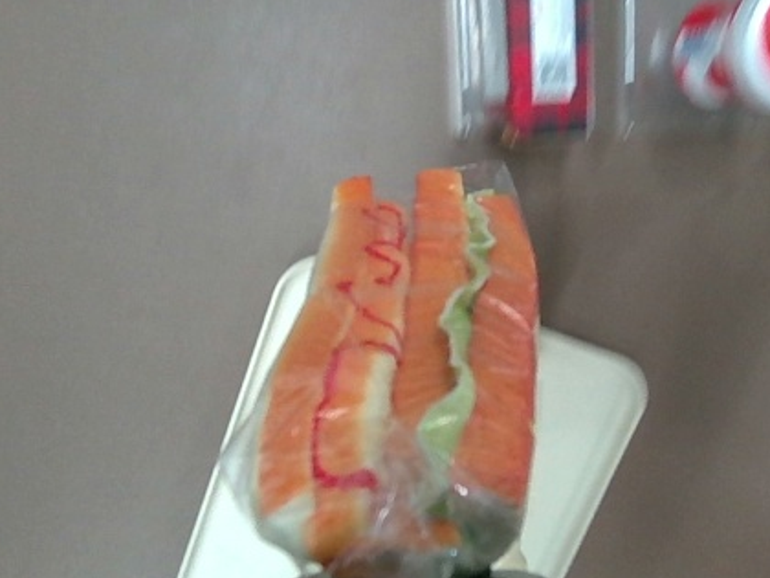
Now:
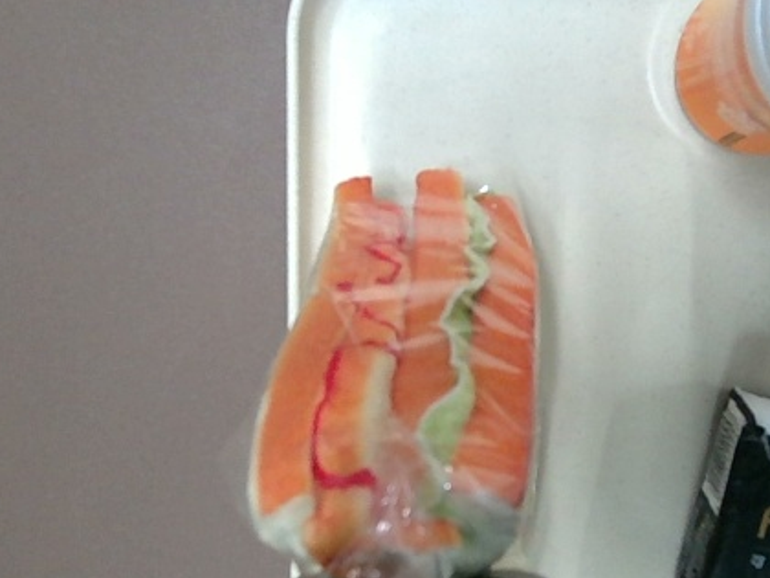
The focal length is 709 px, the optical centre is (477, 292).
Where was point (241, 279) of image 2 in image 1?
[217, 373]
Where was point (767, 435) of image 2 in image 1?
hidden
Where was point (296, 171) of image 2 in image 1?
[260, 340]
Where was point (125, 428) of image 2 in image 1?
[135, 423]
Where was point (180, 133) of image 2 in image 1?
[209, 303]
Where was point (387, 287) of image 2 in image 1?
moved
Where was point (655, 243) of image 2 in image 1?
hidden
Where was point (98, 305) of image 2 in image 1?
[141, 365]
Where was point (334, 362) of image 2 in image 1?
moved
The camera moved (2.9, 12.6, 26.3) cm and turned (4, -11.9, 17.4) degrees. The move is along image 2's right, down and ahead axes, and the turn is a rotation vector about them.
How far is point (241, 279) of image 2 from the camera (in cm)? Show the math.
Match in image 1: (217, 373)
Lens distortion: small
With the camera's turn undone = (217, 373) rotated by (-4, 11.9, -17.4) degrees = (411, 468)
Parallax in y = 468 - 279 = 189 px
Pixels from centre = 468 - 292 = 176 px
Depth = (focal length * move down - pixels from centre * move ahead) / parallax = (709 * 12.6 - 176 * 26.3) / 189 = (8933.4 - 4628.8) / 189 = 4304.6 / 189 = 22.8 cm
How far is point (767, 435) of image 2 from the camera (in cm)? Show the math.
Match in image 1: hidden, so can't triangulate
Depth by eye: about 19.9 cm
